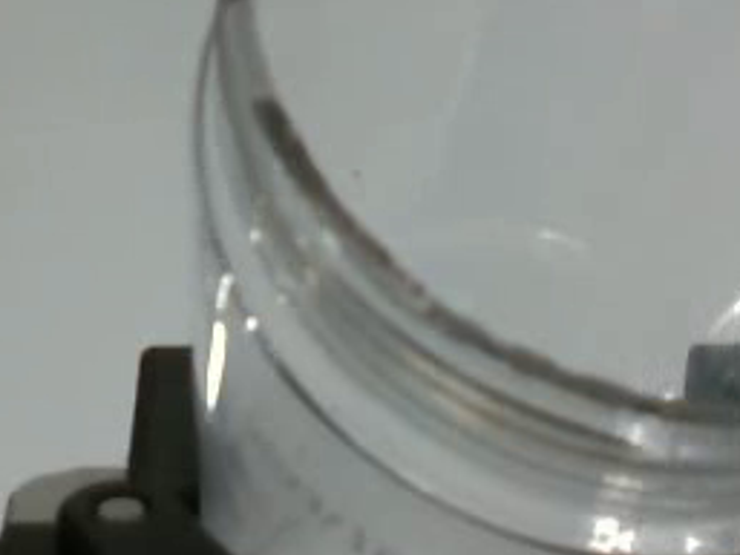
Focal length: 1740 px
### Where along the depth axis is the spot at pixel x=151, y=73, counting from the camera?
about 100.3 centimeters

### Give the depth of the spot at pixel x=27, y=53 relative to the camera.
about 99.3 centimeters

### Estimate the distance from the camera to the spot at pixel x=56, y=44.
about 99.3 centimeters

